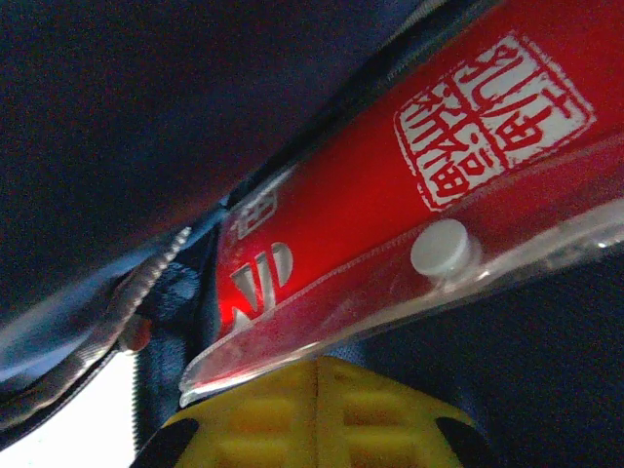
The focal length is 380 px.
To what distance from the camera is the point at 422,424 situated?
6.2 cm

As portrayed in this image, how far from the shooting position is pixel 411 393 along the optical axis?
7.3 centimetres

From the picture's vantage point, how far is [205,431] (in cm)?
6.1

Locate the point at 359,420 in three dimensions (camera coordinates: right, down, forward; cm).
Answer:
(0.8, 3.5, 7.1)

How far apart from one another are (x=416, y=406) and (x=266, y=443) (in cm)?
2.7

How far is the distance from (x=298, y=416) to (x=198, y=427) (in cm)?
1.7

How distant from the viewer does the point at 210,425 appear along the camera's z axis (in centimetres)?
6.3

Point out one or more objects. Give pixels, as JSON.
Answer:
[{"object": "red pencil case", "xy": [391, 184]}]

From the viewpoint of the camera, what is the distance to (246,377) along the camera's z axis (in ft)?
0.335

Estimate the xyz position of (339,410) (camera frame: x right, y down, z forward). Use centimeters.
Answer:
(0.5, 3.1, 6.7)

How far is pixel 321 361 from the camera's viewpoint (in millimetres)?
88

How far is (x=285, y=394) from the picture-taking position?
0.240 feet

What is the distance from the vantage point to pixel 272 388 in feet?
0.247
